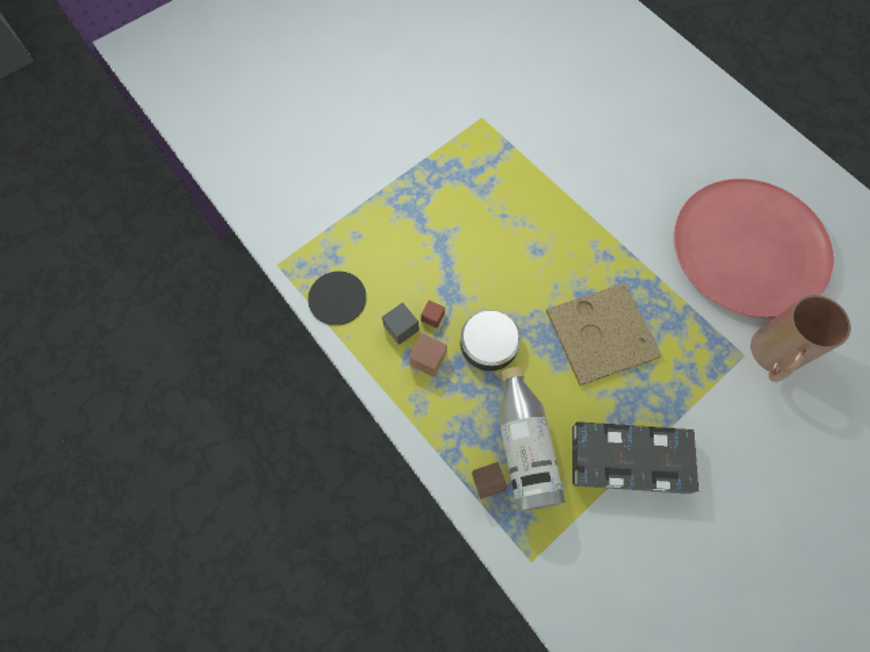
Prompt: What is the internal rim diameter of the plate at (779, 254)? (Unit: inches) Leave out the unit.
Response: 9

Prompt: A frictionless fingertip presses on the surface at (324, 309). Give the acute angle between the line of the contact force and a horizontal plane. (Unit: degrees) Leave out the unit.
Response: 90

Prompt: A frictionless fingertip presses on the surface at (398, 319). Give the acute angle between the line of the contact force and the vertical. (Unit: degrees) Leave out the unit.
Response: 0

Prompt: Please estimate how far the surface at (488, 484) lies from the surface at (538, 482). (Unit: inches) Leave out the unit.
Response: 3

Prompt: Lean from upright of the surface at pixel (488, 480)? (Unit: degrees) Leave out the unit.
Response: 90

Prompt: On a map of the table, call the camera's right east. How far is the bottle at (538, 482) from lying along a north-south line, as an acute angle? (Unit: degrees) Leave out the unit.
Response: 8

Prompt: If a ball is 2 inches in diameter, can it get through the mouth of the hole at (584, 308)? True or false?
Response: False

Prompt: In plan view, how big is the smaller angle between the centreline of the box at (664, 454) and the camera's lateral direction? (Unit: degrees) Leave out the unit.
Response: 4

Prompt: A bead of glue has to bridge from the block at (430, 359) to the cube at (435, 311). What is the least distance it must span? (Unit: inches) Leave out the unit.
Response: 1

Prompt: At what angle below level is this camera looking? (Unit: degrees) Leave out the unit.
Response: 69

